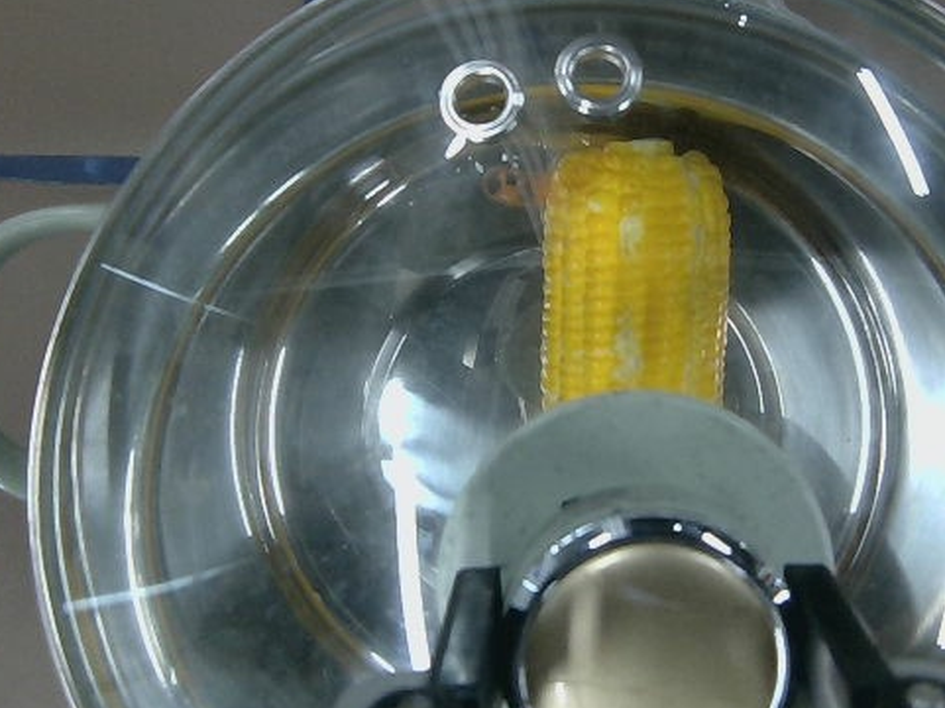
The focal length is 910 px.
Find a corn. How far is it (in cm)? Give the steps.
Pixel: (637, 227)
Opposite edges: (545, 273), (727, 273)
Span in the image = 727 − 545 = 182 px
Real span ≈ 4.9 cm
Distance = focal length × real span ÷ span in the image = 910 × 4.9 ÷ 182 = 24.5 cm
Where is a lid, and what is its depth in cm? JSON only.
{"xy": [297, 354], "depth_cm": 26.4}
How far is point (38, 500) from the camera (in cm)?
19.3
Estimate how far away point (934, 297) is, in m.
0.227
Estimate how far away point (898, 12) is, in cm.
20.4
